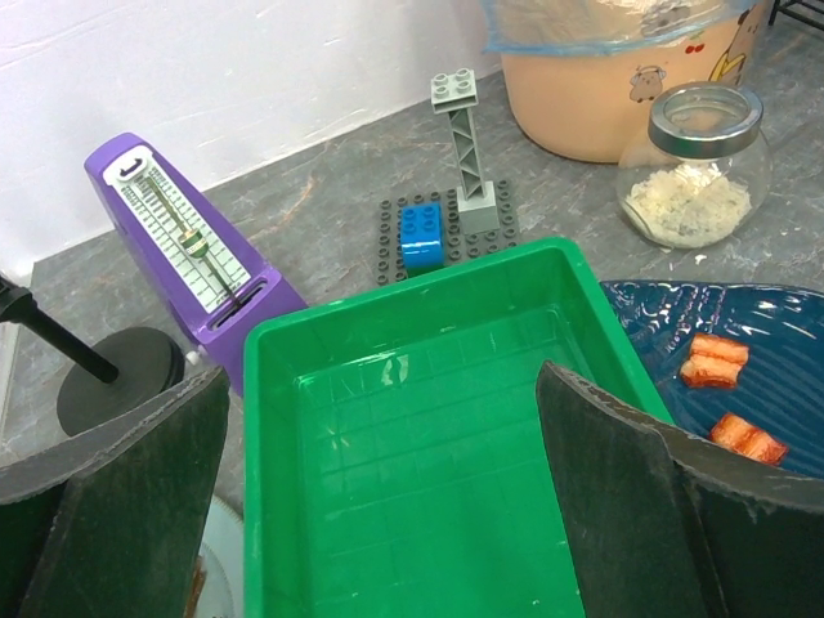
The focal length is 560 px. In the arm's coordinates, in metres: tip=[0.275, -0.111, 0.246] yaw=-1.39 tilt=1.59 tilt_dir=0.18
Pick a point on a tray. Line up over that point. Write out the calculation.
Tray: pixel (403, 514)
Going straight down, the gripper lands at: (486, 595)
Offset right in the picture: about -0.048 m
Offset up in the picture: about 0.051 m
Picture right, in the arm's axes = (cos(yaw), sin(yaw)) = (cos(-1.39), sin(-1.39)) = (0.180, -0.984)
Picture up, in the arm's axes = (-sin(yaw), cos(yaw)) = (0.984, 0.180)
Move = offset right * picture right + offset up * picture up = -0.048 * (0.180, -0.984) + 0.051 * (0.984, 0.180) = (0.042, 0.056) m
Goal = tip + move = (0.275, -0.111) + (0.042, 0.056) = (0.317, -0.055) m
Distance to move = sqrt(0.042^2 + 0.056^2) = 0.070 m
Lined up before moving (within 0.02 m)? 0.070 >= 0.02, so no
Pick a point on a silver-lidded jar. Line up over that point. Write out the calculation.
Silver-lidded jar: pixel (694, 166)
Going straight down, the gripper lands at: (486, 595)
Offset right in the picture: about 0.178 m
Offset up in the picture: about 0.232 m
Picture right, in the arm's axes = (cos(yaw), sin(yaw)) = (cos(-1.39), sin(-1.39)) = (0.180, -0.984)
Picture up, in the arm's axes = (-sin(yaw), cos(yaw)) = (0.984, 0.180)
Move = offset right * picture right + offset up * picture up = 0.178 * (0.180, -0.984) + 0.232 * (0.984, 0.180) = (0.260, -0.133) m
Goal = tip + move = (0.275, -0.111) + (0.260, -0.133) = (0.535, -0.244) m
Distance to move = sqrt(0.260^2 + (-0.133)^2) = 0.292 m
Lined up before moving (within 0.02 m)? 0.292 >= 0.02, so no
